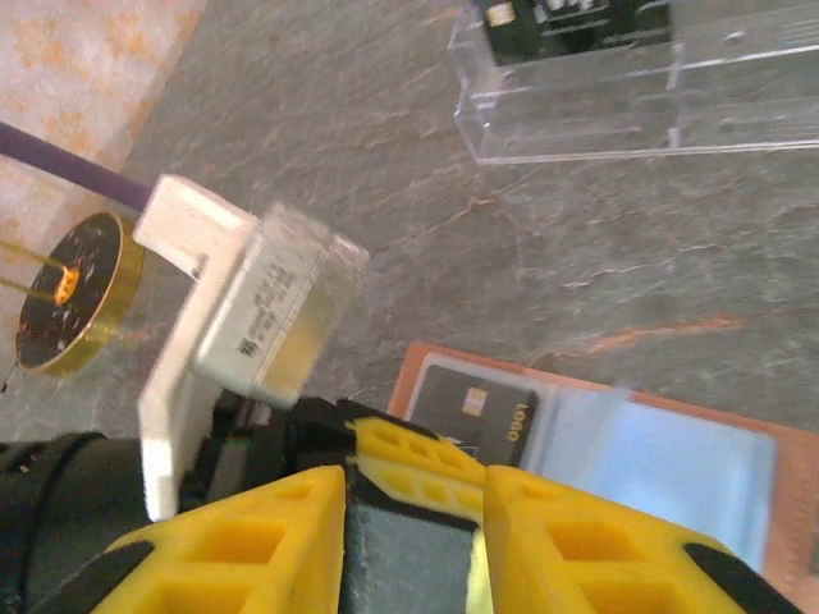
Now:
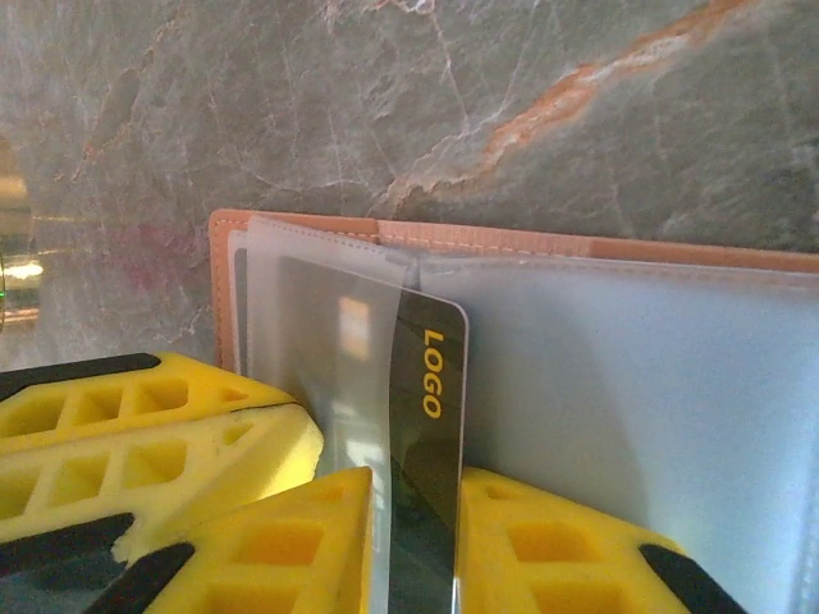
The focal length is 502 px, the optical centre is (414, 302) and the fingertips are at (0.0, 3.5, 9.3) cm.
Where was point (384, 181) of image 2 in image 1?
[531, 347]
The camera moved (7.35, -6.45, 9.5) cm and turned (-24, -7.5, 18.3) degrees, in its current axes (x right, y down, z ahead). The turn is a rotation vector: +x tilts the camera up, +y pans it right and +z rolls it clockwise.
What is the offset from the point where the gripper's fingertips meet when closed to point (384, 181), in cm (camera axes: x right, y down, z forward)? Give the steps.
In image 1: (531, 347)
Lens distortion: small
Corrected for the turn = (531, 347) rotated by (24, 7.5, -18.3) degrees = (587, 74)
Parallax in x = 587 - 384 = 203 px
Pixels from centre = 587 - 414 = 173 px
Depth = (focal length * move right - pixels from centre * move ahead) / parallax = (502 * 7.35 - 173 * 9.5) / 203 = (3689.7 - 1643.5) / 203 = 2046.2 / 203 = 10.1 cm
Right of the camera = (x - centre x) * depth / focal length = (384 - 414) * 10.1 / 502 = -0.6 cm
Down from the camera = (y - centre y) * depth / focal length = (181 - 302) * 10.1 / 502 = -2.4 cm
From the fingertips = (right, down, depth) - fingertips = (-0.6, -2.4, 10.1) - (0.0, 3.5, 9.3) = (-0.6, -5.9, 0.8) cm
Between the fingers? no
